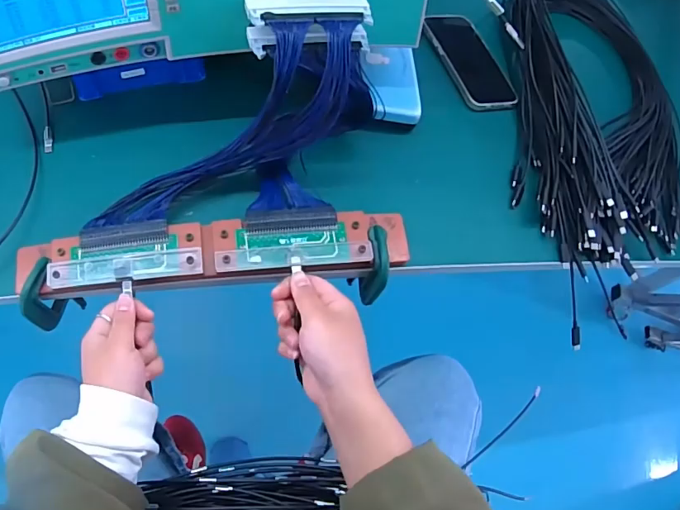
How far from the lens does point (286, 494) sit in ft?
1.51

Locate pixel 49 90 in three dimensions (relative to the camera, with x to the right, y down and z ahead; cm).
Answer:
(-30.6, -19.6, 47.5)

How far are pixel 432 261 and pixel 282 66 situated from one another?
0.23 metres

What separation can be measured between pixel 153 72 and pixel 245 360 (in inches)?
30.83

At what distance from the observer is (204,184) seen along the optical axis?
460mm

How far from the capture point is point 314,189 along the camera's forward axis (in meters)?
0.47

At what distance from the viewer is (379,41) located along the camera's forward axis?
45.2cm

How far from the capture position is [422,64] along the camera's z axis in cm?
58.0

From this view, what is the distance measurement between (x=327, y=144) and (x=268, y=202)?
0.10m

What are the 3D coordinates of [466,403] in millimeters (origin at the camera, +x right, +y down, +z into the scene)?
(166, 179, 609)

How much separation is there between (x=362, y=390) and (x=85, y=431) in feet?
0.72

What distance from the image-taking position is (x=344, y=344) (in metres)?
0.39

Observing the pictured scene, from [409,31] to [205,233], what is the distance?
10.91 inches

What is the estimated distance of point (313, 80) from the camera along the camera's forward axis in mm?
409

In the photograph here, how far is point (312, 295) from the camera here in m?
0.42

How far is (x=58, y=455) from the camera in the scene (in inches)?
12.07

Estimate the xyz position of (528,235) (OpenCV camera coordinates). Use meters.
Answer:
(0.207, -0.026, 0.526)

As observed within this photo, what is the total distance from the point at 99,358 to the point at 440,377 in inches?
16.49
